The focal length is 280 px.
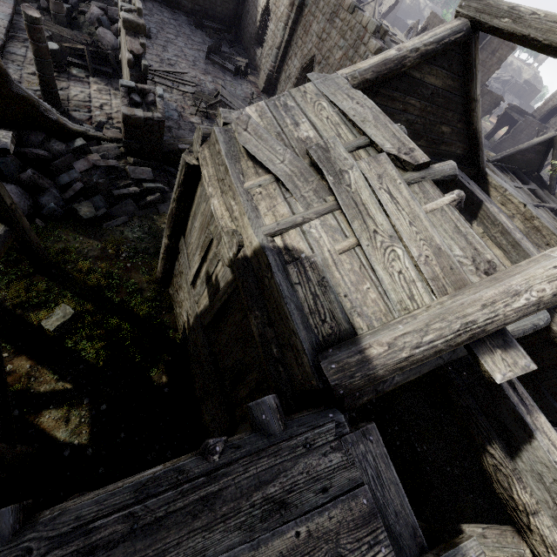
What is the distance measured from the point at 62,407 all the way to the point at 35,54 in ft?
39.9

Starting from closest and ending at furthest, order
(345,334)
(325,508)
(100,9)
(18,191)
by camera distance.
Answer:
(325,508) → (345,334) → (18,191) → (100,9)

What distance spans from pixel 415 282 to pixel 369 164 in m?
1.70

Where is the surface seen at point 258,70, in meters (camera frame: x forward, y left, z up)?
(21.77, 1.53, 16.29)

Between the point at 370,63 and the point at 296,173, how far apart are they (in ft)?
10.1

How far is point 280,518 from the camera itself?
1984 mm

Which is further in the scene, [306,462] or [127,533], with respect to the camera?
[306,462]

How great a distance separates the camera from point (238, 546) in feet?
6.09

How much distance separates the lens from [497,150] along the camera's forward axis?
4638 cm

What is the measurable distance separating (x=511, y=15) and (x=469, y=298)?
5.39 metres

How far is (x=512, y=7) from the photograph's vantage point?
461 cm

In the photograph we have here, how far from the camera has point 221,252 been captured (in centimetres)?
425

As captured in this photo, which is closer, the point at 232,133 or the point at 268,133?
the point at 268,133

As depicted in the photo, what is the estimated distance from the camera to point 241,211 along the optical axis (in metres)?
3.83

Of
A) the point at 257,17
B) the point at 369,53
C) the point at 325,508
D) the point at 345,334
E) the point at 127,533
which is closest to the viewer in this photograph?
the point at 127,533

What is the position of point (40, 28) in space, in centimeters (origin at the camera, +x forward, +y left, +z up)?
(950, 812, 854)

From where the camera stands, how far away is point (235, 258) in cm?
382

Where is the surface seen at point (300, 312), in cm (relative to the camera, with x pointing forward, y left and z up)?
(297, -24, -36)

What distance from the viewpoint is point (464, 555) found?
1.95m

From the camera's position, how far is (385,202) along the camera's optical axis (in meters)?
3.39

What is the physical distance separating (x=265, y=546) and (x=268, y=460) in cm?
49

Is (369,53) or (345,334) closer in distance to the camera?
(345,334)

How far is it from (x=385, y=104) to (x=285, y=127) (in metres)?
2.85
